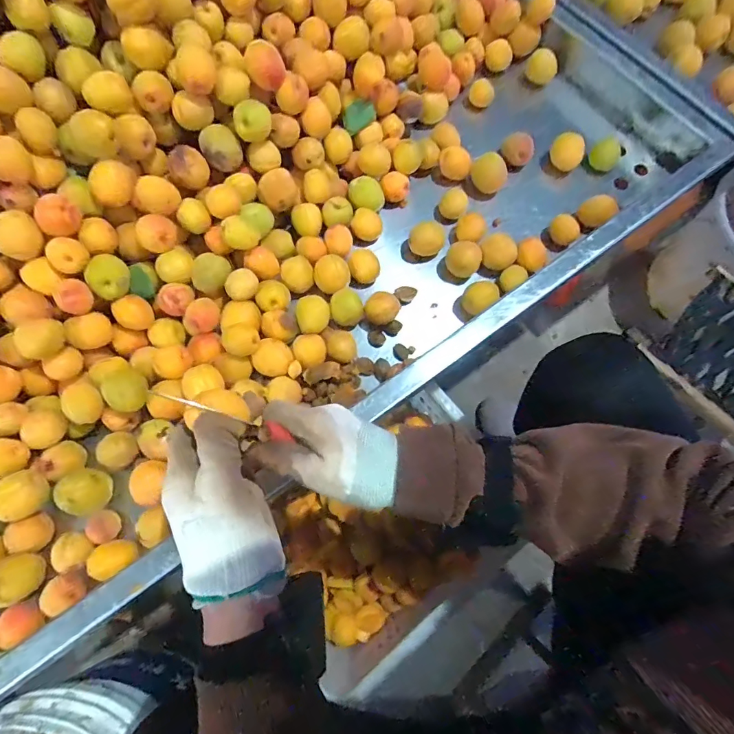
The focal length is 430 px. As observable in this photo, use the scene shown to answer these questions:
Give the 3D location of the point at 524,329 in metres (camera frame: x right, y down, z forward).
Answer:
(0.338, -0.080, 0.915)

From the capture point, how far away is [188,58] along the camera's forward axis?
0.421 m

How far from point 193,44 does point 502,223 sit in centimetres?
38.4

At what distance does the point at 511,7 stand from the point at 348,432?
2.067 ft

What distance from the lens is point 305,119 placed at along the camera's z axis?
498mm

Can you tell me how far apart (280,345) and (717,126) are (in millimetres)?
584

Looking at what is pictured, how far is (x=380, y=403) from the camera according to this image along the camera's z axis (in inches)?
16.47

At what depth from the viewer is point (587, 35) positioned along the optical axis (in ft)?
1.888

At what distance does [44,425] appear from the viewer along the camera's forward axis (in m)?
0.422

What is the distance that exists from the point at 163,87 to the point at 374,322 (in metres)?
0.325

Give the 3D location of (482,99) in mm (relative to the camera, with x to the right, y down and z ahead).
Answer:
(159, -368, 587)

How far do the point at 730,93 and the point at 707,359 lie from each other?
375mm

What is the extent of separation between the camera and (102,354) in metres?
0.454

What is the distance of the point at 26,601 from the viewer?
390mm

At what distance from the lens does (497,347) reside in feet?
2.945

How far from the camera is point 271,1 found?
18.70 inches

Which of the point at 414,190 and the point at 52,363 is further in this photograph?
the point at 414,190

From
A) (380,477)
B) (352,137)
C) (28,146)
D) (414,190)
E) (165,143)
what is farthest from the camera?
(414,190)

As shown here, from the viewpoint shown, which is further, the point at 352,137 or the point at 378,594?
the point at 378,594

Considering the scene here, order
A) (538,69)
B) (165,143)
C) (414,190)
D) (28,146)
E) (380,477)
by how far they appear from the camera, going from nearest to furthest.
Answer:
(380,477) < (28,146) < (165,143) < (538,69) < (414,190)

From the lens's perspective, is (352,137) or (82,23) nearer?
(82,23)

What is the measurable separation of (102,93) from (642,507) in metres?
0.587

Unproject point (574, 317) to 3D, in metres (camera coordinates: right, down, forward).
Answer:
(0.447, -0.107, 0.918)
